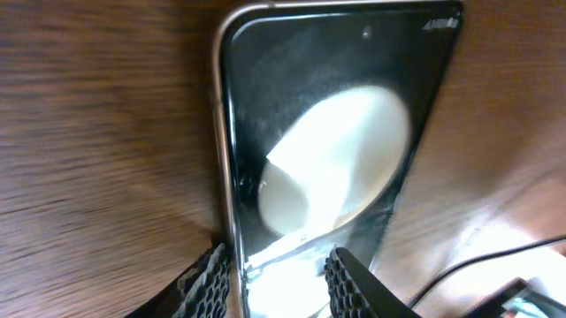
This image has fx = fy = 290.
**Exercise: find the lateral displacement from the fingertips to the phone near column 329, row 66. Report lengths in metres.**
The off-center distance of the phone near column 329, row 66 from the gripper centerline is 0.012m to the right.

